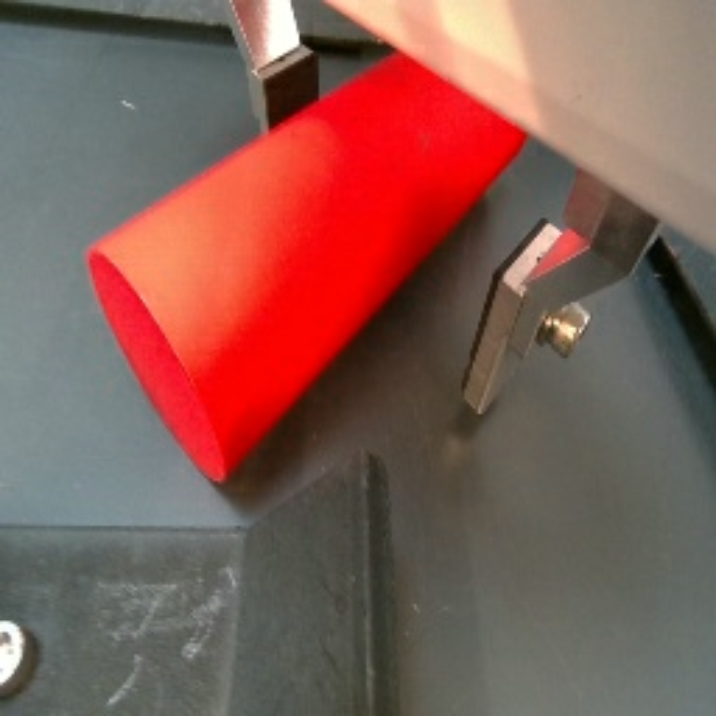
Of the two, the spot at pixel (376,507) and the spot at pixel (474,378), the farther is the spot at pixel (474,378).
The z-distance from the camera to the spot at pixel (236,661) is 9.1 cm.
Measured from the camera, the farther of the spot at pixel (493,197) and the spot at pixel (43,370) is the spot at pixel (493,197).
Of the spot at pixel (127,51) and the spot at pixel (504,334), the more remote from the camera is the spot at pixel (127,51).
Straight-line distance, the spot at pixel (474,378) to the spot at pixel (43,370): 12.7 cm.
